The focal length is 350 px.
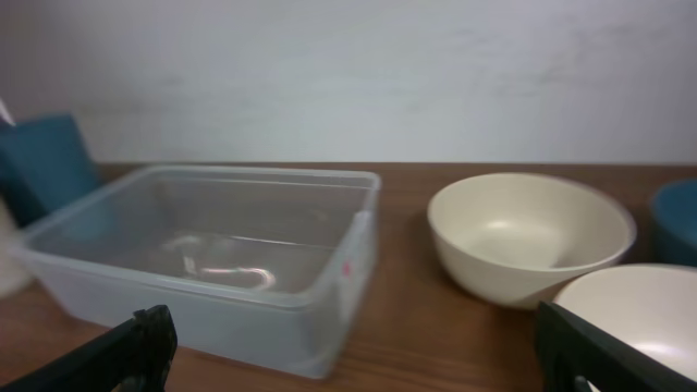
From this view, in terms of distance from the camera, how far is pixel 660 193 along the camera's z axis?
340mm

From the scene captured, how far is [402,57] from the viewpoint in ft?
1.829

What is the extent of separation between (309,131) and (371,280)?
370mm

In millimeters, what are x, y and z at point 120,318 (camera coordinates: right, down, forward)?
(-201, 111, 314)

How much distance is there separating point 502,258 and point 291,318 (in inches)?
9.83

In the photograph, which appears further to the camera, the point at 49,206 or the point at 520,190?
the point at 49,206

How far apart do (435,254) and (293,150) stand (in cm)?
38.9

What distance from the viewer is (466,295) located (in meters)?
0.334

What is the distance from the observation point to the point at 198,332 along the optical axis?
0.281 meters

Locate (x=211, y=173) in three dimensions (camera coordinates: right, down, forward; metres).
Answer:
(-0.160, -0.025, 0.424)

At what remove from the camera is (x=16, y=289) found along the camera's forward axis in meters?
0.425

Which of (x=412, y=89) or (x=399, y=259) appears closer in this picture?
(x=399, y=259)

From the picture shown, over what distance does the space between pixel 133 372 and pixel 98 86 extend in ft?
2.795

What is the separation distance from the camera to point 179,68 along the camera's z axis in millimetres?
669

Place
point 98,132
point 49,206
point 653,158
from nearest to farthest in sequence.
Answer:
point 49,206, point 653,158, point 98,132

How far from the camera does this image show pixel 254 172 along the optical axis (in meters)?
0.405

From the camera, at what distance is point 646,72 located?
19.08 inches

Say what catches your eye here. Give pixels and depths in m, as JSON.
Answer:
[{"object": "container", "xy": [207, 250], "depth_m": 0.447}]
